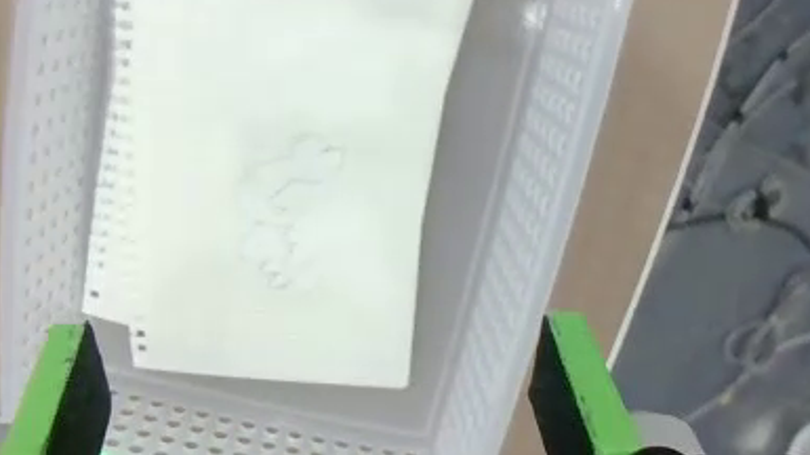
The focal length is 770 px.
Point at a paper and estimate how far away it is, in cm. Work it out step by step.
Position in the image: (293, 7)
Edges: (111, 99), (432, 157)
Size in the image = √((432 - 111)² + (157 - 99)²) = 326 px
Real size ≈ 14.7 cm
Distance from the camera = focal length × real size / size in the image = 770 × 14.7 / 326 = 34.7 cm
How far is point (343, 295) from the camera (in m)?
0.358
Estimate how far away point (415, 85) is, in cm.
33.1
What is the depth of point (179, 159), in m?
0.340
